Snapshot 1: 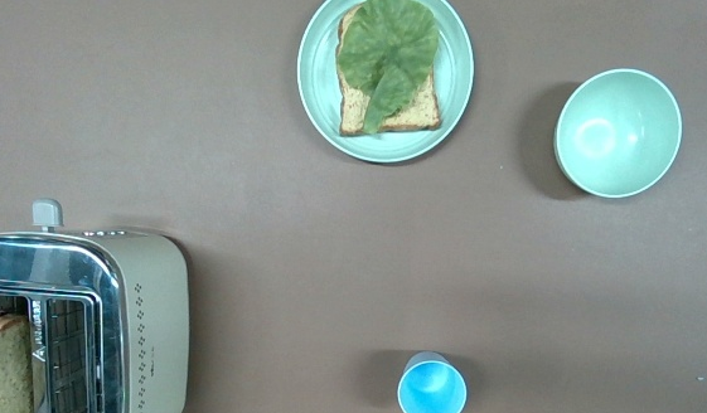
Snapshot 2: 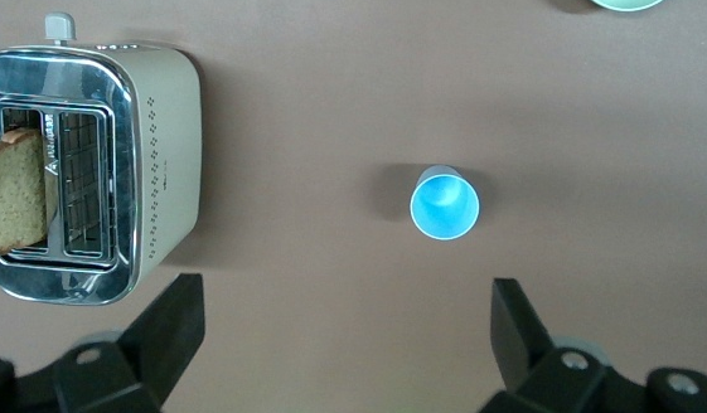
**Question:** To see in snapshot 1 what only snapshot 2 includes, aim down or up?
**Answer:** Down.

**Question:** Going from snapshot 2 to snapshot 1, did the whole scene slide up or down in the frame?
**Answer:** Down.

